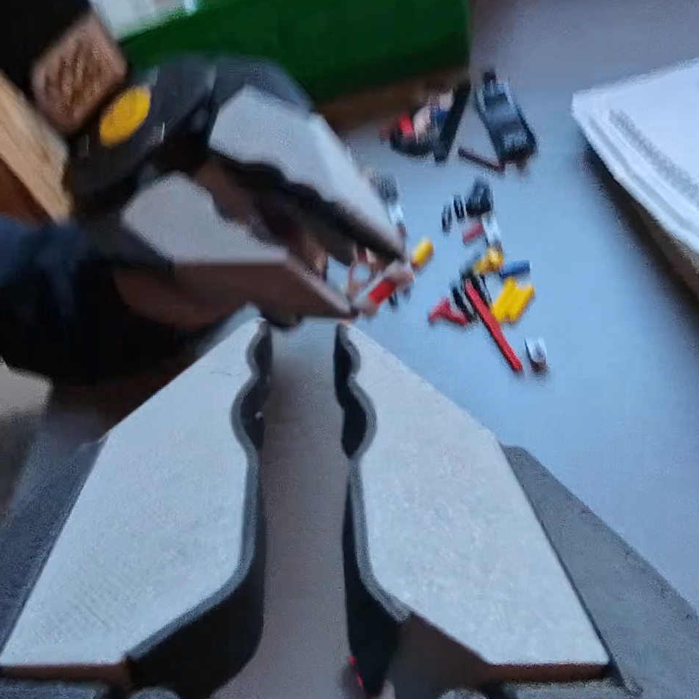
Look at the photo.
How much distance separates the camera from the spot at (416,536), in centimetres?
7.8
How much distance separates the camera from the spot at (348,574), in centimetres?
8.2
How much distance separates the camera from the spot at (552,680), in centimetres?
6.3
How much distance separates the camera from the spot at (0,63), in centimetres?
20.5
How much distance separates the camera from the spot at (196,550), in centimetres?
7.4
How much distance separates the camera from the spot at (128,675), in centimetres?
5.9
